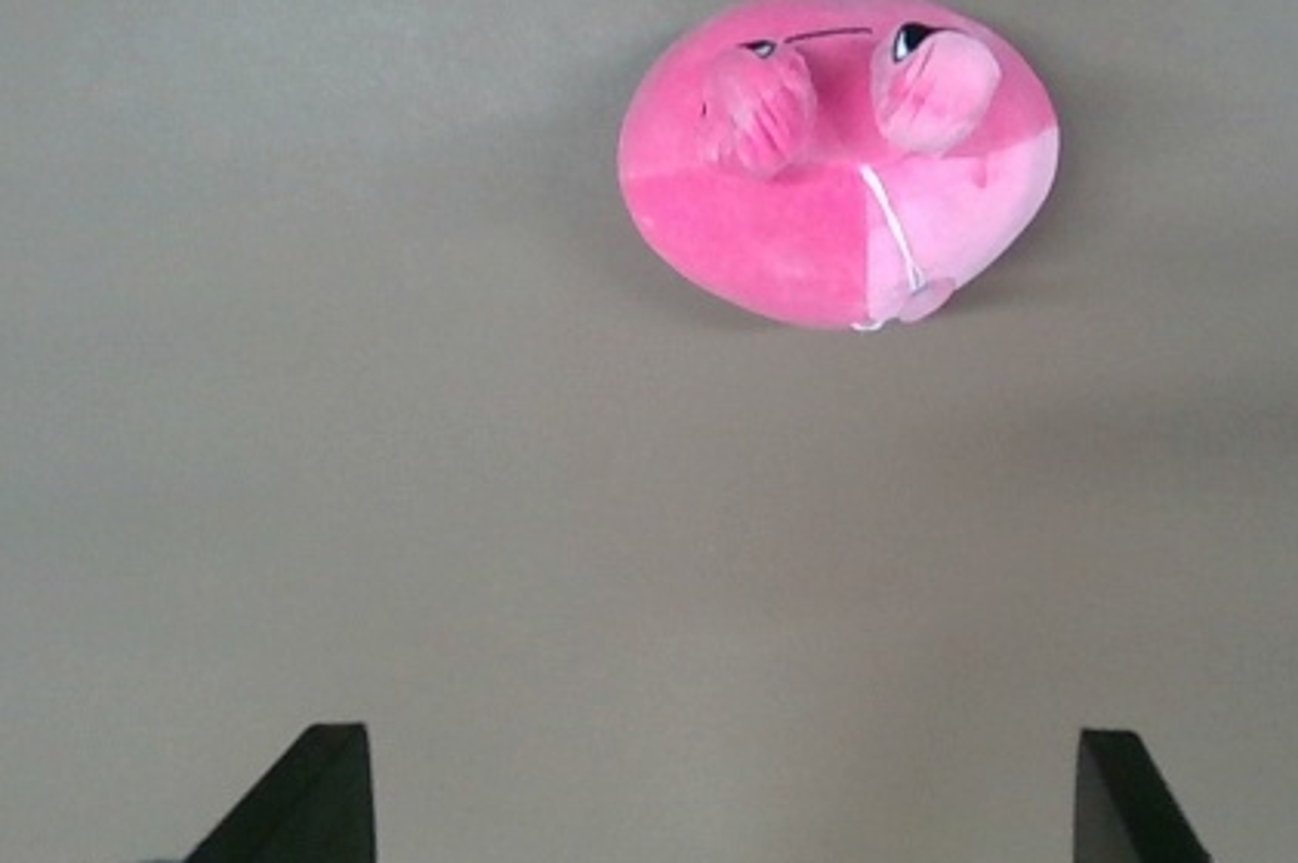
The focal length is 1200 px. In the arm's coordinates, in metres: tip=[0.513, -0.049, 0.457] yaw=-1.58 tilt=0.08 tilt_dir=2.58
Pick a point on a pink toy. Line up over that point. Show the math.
Pink toy: pixel (833, 152)
Where the gripper would land: (818, 327)
Gap right in the picture ≈ 0.012 m
Gap up in the picture ≈ 0.089 m
Picture right, in the arm's axes = (cos(yaw), sin(yaw)) = (cos(-1.58), sin(-1.58)) = (-0.009, -1.000)
Picture up, in the arm's axes = (-sin(yaw), cos(yaw)) = (1.000, -0.009)
Move = gap right × picture right + gap up × picture up = 0.012 × (-0.009, -1.000) + 0.089 × (1.000, -0.009) = (0.089, -0.013) m
New position = tip + move = (0.513, -0.049) + (0.089, -0.013) = (0.602, -0.062) m
Length of the move = √(0.089² + (-0.013)²) = 0.090 m
Already lined up (within 0.02 m)? 0.090 ≥ 0.02, so no
